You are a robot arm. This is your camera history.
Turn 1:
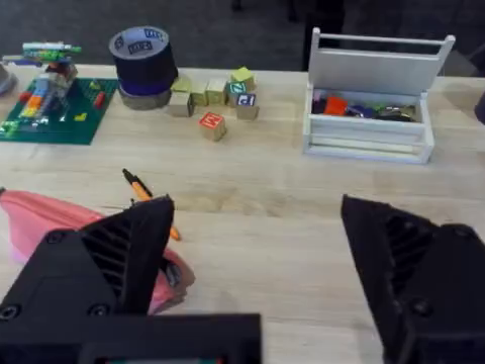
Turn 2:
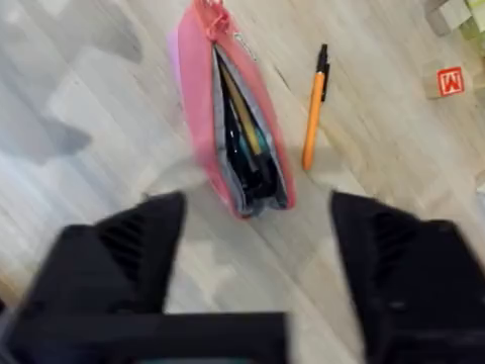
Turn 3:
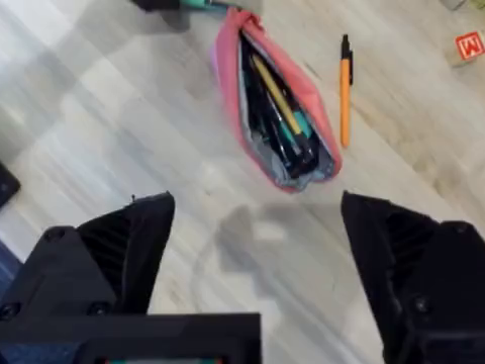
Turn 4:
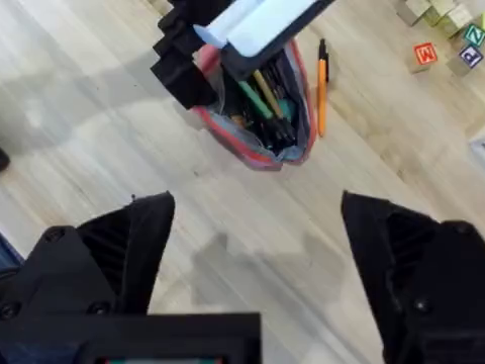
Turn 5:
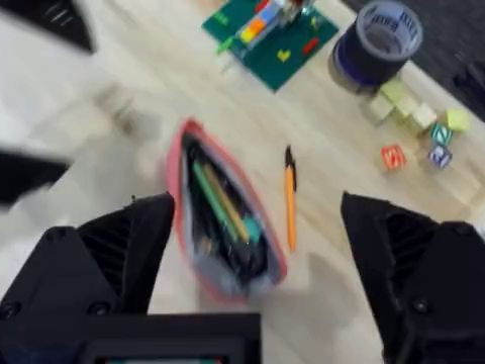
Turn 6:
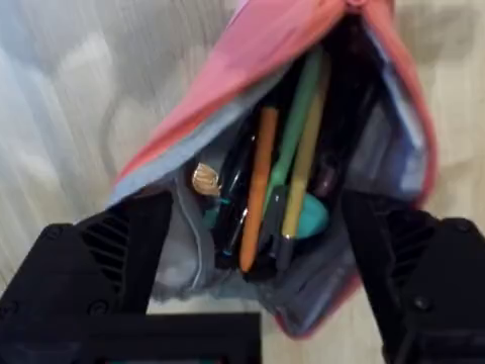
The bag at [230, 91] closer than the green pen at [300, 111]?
Yep
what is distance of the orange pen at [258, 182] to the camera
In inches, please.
8.8 in
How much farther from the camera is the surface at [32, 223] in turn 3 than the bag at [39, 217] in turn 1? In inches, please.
3.5 in
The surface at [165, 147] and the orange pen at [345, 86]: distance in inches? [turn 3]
9.6 in
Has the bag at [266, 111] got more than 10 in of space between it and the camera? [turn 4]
Yep
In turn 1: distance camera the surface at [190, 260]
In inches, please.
18.4 in
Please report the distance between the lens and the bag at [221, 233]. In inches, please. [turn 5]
18.6 in
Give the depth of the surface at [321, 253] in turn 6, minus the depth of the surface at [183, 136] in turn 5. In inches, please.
-8.2 in
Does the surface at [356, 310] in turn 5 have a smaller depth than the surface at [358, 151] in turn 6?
Nope
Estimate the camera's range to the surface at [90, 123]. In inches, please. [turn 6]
10.3 in
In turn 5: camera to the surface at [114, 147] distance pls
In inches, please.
20.9 in
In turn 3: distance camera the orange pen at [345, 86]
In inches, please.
18.3 in
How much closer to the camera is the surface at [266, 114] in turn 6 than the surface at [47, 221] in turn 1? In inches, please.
7.7 in
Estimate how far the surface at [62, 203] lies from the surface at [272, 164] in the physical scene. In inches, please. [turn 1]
11.1 in
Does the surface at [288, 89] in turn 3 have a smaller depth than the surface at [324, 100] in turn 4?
Yep
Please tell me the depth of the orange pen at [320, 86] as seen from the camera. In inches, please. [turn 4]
20.9 in
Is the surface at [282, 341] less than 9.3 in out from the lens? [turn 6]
Nope
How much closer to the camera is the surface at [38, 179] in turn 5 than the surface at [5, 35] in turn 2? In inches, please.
4.4 in
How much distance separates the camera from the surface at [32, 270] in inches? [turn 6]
6.0 in
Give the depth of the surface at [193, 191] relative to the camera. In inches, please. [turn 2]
17.0 in
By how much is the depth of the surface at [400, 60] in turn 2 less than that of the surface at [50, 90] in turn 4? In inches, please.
3.4 in
